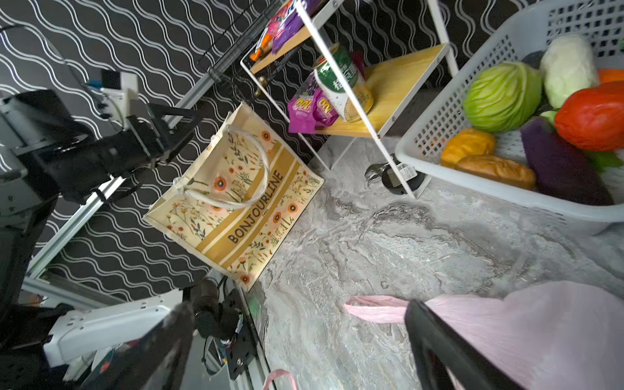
1. Need to know how much deeper the spot at column 342, row 159 is than the spot at column 296, row 374. Answer in centimeters.
28.4 centimetres
2. distance camera the spot at column 249, row 65
Answer in centimeters.
50.4 centimetres
3. How far off is the spot at column 118, row 123 from whoever took this picture (centimeters)?
34.9 centimetres
4. How far does the camera sit from the spot at column 199, row 342 (centimeters)?
56.8 centimetres
